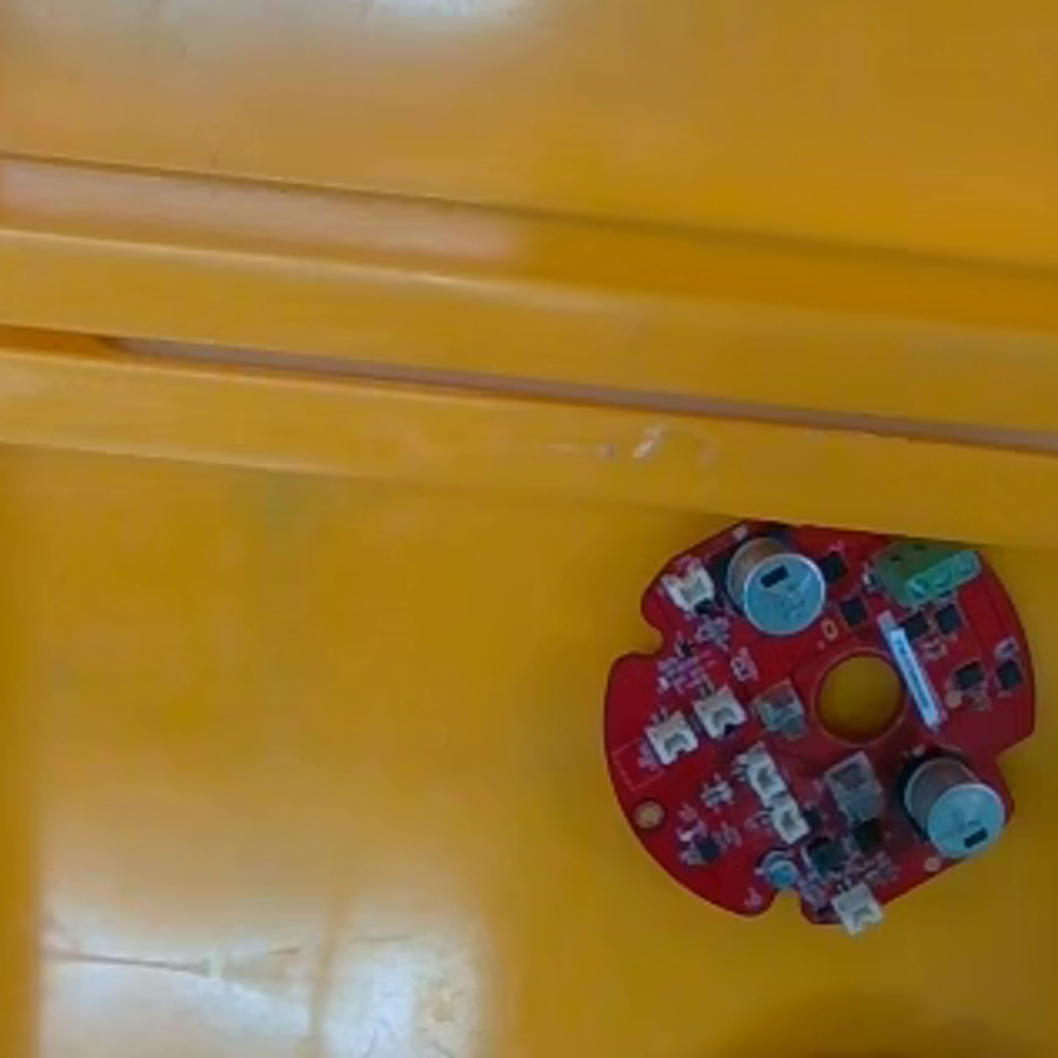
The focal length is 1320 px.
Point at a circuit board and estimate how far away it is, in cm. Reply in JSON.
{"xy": [725, 755], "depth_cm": 26.8}
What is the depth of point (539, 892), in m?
0.293
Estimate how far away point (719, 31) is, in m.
0.241
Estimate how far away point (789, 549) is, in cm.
25.0
